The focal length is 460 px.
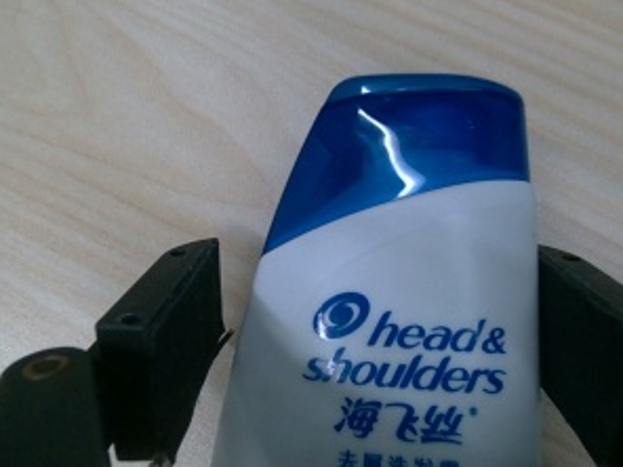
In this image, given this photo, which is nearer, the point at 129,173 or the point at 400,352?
the point at 400,352

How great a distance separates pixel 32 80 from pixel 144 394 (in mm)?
106

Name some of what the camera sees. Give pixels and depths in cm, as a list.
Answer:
- white shampoo bottle (403, 331): 7.0 cm

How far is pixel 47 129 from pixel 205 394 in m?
0.083

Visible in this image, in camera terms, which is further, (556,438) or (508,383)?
(556,438)

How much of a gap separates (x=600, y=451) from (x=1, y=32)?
0.173m

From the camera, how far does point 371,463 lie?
68 mm

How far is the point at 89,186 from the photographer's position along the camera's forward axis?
121 mm

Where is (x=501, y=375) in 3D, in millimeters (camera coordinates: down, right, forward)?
(22, 29, 70)

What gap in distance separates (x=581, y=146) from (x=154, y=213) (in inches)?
4.44

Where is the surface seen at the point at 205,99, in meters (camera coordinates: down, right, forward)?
(-0.036, -0.029, 0.125)

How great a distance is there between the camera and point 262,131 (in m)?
0.122

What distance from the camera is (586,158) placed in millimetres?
117

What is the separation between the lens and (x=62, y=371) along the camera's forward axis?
0.196 feet

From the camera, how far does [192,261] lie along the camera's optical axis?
82 millimetres

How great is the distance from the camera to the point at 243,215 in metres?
0.118

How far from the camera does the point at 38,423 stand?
51 mm

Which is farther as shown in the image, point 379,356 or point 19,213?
point 19,213
